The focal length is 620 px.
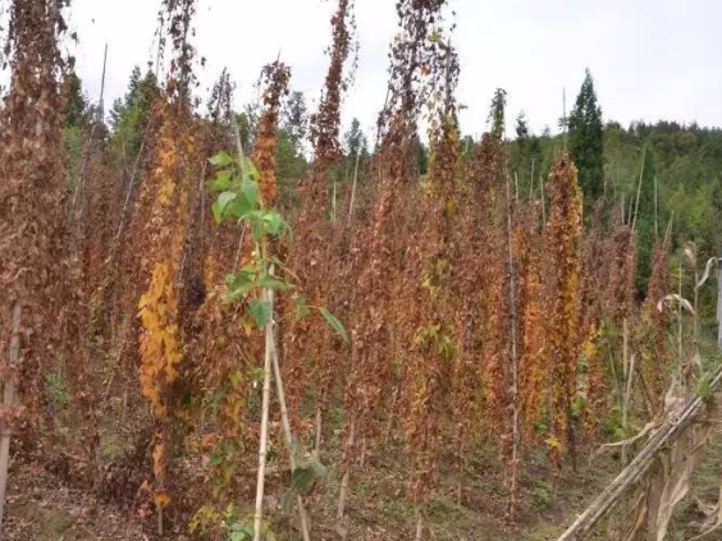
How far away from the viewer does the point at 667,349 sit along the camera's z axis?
13166mm

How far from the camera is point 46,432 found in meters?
6.23

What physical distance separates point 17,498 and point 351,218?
6816mm

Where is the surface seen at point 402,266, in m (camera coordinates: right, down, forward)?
(0.56, -0.05, 8.52)

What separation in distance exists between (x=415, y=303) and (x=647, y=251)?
2468 cm

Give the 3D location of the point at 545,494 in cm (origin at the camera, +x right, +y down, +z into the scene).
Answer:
(258, 313, 882)

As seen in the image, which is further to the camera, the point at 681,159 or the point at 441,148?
the point at 681,159

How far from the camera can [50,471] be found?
633 centimetres

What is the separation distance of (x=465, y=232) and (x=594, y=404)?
17.8ft

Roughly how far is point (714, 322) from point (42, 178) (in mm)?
23785

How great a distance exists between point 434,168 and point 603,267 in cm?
837

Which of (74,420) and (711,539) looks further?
(711,539)

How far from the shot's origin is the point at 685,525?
6.88 meters

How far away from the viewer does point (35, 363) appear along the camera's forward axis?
3.37m

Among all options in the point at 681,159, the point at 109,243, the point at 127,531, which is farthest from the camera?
the point at 681,159

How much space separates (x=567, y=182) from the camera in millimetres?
8189

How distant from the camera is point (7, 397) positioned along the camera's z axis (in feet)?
10.7

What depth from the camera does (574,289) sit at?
8.22m

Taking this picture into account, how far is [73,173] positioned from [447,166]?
945 centimetres

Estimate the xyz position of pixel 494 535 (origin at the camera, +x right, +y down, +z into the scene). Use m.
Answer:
(1.58, 3.13, 7.44)

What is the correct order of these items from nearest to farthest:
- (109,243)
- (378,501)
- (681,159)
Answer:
(378,501) < (109,243) < (681,159)

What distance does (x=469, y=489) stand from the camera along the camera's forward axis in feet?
28.7

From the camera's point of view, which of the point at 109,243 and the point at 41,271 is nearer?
the point at 41,271
